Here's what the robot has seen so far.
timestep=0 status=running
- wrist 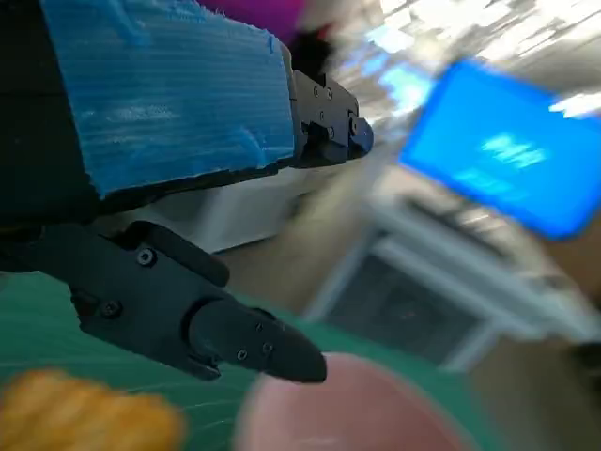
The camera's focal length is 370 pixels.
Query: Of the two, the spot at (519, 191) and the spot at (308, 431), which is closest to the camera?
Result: The spot at (308, 431).
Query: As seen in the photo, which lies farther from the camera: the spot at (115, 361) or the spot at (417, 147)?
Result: The spot at (417, 147).
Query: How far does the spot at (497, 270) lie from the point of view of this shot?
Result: About 41 inches.
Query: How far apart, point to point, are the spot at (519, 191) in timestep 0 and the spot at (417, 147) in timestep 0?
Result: About 13 inches.
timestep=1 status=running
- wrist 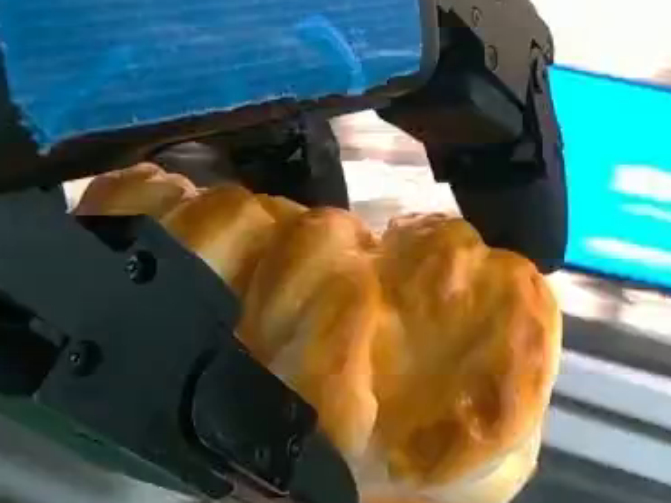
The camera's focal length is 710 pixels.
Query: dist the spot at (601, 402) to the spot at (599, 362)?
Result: About 2 inches.
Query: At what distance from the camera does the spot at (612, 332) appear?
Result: About 45 inches.
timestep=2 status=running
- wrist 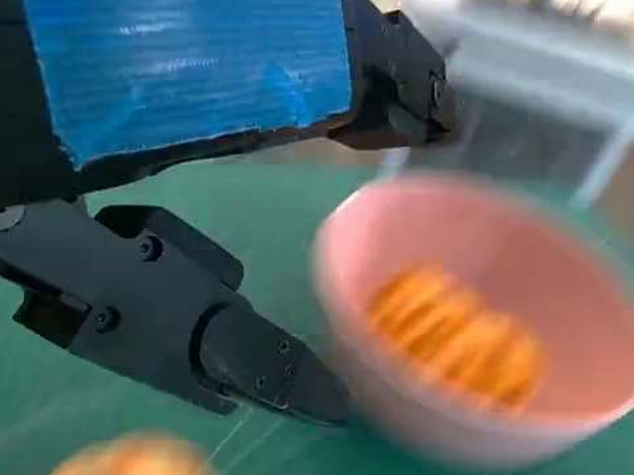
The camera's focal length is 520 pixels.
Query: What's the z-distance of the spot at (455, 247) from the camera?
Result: About 15 inches.
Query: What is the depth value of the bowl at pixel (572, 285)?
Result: About 14 inches.
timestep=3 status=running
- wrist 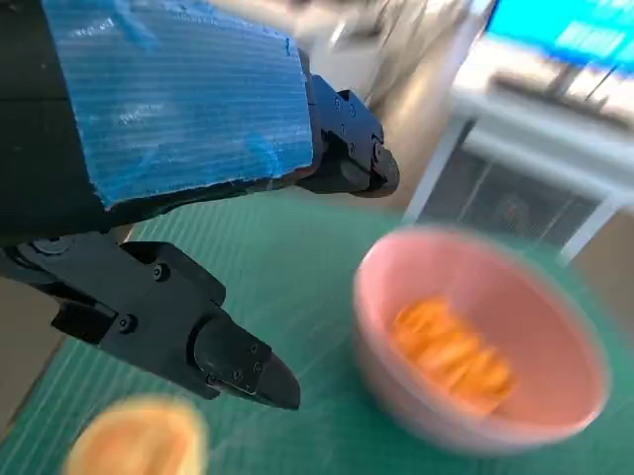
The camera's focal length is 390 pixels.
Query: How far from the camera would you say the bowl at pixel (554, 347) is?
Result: About 13 inches.
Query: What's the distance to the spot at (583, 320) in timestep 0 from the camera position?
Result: About 39 inches.
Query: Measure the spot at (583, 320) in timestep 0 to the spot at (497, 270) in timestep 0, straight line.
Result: About 10 inches.
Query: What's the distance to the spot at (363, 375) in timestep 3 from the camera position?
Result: About 13 inches.
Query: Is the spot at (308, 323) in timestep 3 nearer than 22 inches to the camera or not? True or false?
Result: True.
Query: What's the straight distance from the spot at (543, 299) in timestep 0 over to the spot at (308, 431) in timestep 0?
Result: About 38 inches.
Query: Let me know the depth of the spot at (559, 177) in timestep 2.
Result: About 49 inches.
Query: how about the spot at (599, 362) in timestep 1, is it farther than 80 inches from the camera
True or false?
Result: False.
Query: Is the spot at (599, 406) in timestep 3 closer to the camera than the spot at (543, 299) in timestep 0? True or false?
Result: True.
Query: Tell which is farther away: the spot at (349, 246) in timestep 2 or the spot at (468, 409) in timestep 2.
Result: The spot at (349, 246) in timestep 2.
